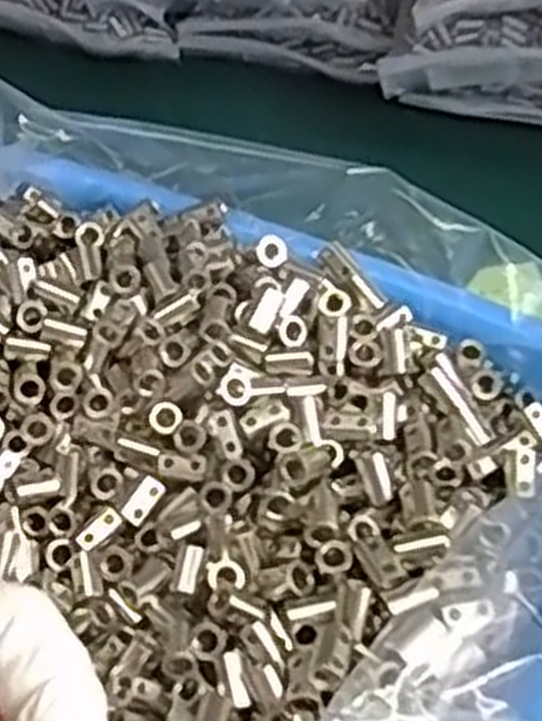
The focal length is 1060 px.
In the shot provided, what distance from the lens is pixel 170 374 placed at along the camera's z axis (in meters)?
0.33

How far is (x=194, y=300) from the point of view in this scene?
0.34m

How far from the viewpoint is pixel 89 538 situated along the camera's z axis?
0.31 m

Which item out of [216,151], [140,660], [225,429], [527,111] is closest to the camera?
[140,660]

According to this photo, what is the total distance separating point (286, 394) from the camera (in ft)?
1.08

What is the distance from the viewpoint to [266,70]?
589 mm

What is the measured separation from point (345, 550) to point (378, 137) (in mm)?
352

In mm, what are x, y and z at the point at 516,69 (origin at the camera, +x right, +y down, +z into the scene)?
(119, -143, 525)

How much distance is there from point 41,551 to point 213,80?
357 mm

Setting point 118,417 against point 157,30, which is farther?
point 157,30

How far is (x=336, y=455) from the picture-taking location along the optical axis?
1.038 feet

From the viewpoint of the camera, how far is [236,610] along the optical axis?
0.942ft

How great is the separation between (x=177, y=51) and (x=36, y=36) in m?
0.08

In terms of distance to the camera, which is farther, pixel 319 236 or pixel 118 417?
pixel 319 236

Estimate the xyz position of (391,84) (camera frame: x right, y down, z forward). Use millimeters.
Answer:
(60, -139, 536)

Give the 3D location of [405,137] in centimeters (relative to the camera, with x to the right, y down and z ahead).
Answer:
(7.4, -12.3, 58.9)

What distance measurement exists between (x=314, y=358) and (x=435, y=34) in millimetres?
254

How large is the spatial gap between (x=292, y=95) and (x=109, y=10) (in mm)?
112

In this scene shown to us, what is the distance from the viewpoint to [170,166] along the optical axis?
37.2cm

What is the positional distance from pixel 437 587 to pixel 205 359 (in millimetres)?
97

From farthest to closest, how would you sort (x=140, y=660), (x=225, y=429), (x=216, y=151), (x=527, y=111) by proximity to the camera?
(x=527, y=111)
(x=216, y=151)
(x=225, y=429)
(x=140, y=660)

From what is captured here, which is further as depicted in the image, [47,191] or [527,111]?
[527,111]

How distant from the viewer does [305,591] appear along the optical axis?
29.2cm
